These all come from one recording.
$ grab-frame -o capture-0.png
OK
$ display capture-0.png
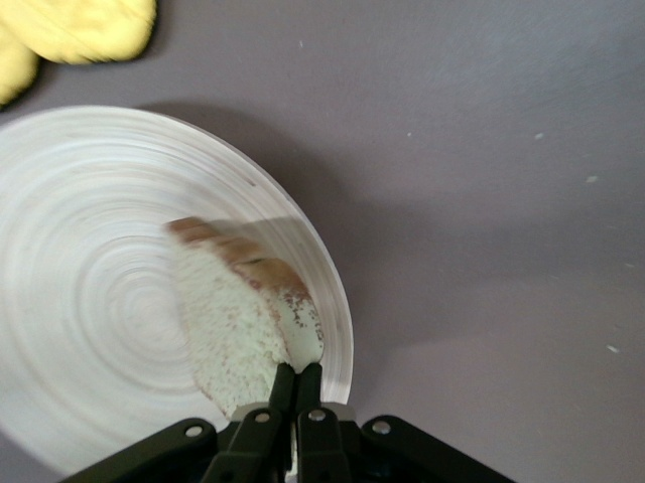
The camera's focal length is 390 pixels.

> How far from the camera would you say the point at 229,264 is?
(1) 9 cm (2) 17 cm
(2)
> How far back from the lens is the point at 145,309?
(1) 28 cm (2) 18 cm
(1)
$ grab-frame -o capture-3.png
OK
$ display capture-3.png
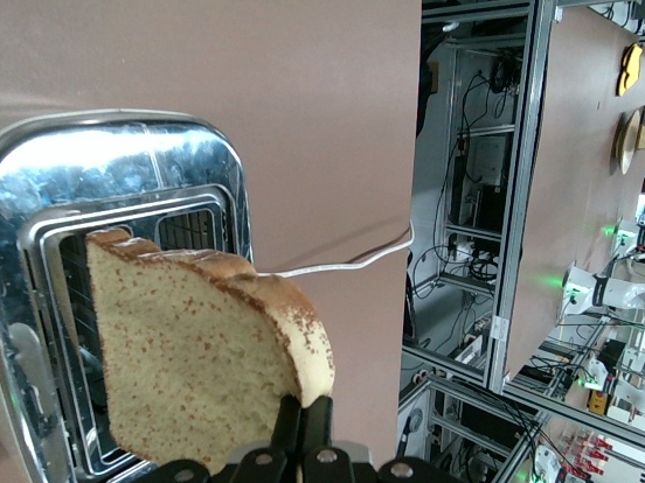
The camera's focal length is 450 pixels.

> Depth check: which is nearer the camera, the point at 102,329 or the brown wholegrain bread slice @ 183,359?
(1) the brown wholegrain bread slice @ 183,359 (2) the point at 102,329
(1)
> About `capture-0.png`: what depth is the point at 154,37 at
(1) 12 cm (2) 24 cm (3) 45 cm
(2)
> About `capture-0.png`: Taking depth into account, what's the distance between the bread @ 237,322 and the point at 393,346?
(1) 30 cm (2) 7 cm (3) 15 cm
(3)
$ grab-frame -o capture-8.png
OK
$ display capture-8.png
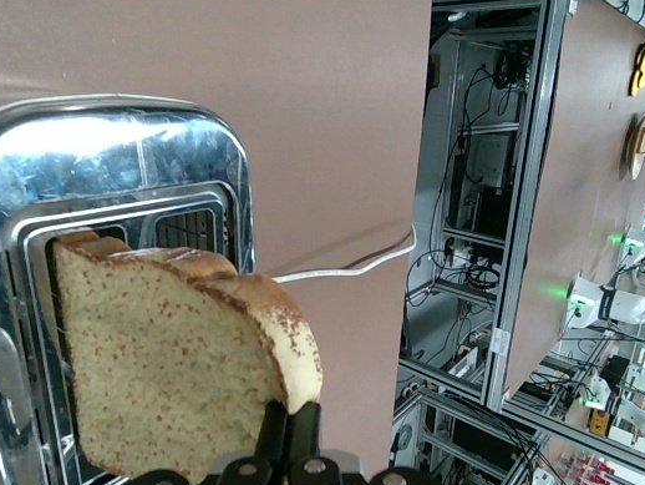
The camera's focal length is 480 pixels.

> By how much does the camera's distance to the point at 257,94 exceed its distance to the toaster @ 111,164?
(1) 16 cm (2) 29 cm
(2)
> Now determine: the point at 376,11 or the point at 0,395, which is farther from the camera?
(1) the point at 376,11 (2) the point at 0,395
(1)
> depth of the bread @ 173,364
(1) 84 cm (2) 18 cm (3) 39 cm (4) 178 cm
(2)
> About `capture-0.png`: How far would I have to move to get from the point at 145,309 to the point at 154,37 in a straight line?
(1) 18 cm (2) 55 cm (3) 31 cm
(1)
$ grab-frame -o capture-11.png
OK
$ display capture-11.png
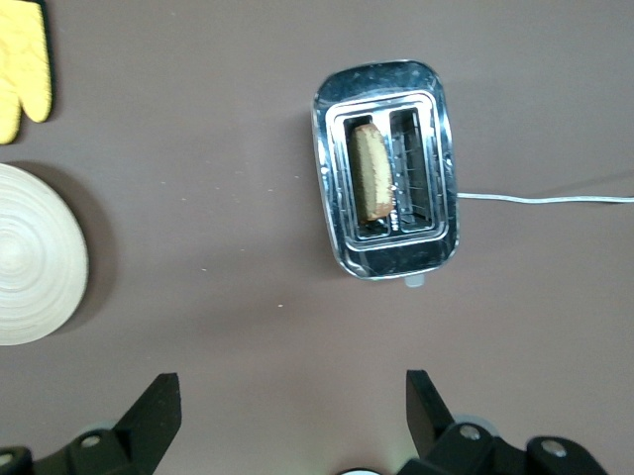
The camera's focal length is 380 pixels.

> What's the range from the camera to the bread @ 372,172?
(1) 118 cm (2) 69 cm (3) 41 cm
(3)
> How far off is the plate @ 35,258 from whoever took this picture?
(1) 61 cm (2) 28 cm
(1)
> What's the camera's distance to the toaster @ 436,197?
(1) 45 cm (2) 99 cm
(1)
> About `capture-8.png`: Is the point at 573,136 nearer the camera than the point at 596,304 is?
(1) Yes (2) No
(1)
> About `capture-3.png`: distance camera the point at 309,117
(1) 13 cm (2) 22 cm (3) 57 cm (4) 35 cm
(3)
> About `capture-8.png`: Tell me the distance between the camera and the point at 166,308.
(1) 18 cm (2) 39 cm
(1)
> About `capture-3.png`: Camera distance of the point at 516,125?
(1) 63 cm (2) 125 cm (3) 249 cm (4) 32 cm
(2)
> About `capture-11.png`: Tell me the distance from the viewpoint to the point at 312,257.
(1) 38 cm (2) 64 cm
(2)
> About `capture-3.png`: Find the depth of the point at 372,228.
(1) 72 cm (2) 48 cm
(1)
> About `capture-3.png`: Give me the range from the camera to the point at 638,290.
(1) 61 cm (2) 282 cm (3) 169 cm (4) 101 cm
(3)
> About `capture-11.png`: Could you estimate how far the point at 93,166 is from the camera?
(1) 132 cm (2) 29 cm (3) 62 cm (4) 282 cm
(3)
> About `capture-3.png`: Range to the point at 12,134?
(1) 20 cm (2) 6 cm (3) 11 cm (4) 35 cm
(1)
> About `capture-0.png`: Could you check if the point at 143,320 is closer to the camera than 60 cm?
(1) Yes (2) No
(1)
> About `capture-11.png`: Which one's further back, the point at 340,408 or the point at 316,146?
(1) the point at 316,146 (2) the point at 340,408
(2)
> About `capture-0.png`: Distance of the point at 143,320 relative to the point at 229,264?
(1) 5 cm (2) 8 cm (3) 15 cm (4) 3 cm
(3)
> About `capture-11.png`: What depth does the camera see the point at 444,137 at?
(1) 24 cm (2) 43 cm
(2)
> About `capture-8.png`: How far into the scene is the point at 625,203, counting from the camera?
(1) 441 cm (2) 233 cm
(2)
